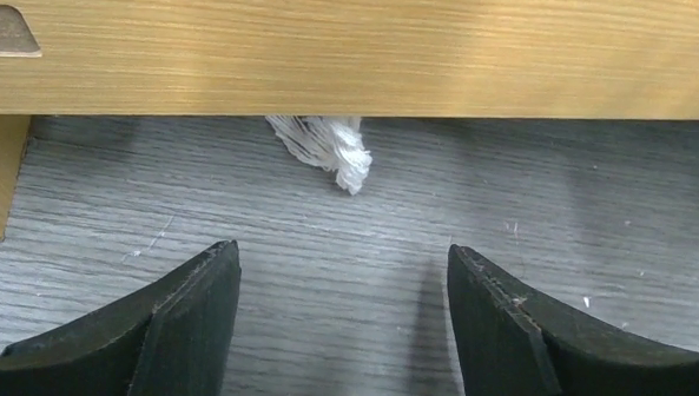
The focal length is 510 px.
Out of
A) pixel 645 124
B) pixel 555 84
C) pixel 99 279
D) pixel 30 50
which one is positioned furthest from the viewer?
pixel 645 124

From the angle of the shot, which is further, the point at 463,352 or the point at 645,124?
the point at 645,124

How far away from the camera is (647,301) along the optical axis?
0.171 meters

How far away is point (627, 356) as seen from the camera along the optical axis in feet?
0.230

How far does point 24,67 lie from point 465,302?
11.0 cm

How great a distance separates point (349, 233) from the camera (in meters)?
0.165

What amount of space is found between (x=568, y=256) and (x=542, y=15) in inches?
3.96

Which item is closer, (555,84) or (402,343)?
(555,84)

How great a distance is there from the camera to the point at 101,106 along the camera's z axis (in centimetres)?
11.1

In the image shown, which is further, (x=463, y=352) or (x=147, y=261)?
(x=147, y=261)

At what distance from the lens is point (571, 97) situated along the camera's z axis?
12.3cm

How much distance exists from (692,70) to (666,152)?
3.83 inches

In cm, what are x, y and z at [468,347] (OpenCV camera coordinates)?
(2.9, 3.7, 12.5)

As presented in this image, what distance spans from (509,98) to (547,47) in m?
0.017

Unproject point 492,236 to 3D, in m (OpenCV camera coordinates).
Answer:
(0.048, 0.013, 0.173)

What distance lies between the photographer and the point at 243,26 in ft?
0.310

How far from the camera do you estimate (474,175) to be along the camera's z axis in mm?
183

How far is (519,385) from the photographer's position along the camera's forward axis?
0.291 ft

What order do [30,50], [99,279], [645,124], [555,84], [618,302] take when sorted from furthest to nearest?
[645,124] → [618,302] → [99,279] → [555,84] → [30,50]

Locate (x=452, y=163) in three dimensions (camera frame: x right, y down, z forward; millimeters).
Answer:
(37, -13, 184)

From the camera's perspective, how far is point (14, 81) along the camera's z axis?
101 millimetres

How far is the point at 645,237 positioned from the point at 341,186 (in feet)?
0.368

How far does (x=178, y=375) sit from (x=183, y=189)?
78 mm
